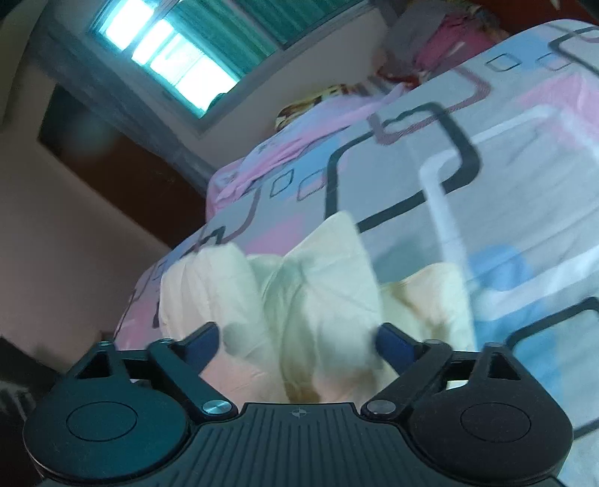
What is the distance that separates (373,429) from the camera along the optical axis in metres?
0.05

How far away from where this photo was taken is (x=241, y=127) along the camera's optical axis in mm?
1838

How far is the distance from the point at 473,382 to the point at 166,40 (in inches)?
97.76

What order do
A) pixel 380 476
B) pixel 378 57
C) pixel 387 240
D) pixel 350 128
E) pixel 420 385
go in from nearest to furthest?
pixel 380 476, pixel 420 385, pixel 387 240, pixel 350 128, pixel 378 57

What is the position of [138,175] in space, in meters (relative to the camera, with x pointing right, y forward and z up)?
(-1.386, 2.064, 0.734)

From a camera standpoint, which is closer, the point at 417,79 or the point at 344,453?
the point at 344,453

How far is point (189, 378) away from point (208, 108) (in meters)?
2.19

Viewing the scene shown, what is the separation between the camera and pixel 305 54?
1457 mm

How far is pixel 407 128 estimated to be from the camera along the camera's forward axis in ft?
1.41

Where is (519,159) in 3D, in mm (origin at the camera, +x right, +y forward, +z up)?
(268, 246, 122)

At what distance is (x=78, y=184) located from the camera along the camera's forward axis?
2.09 m

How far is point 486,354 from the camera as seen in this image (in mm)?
74

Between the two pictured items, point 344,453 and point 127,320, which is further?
point 127,320

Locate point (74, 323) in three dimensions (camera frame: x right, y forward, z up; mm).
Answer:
(-1849, 1718, -513)

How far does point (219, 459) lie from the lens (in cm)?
4.1

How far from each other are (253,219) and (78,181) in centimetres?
265.8

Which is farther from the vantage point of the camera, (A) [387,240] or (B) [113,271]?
(B) [113,271]

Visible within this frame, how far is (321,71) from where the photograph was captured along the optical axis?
60.45 inches

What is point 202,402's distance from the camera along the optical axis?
0.06 meters

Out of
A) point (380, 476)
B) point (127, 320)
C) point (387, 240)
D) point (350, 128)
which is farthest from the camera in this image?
point (127, 320)

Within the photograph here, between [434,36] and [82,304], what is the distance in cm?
296.5

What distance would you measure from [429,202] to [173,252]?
33.48 inches

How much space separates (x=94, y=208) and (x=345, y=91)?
2470 mm
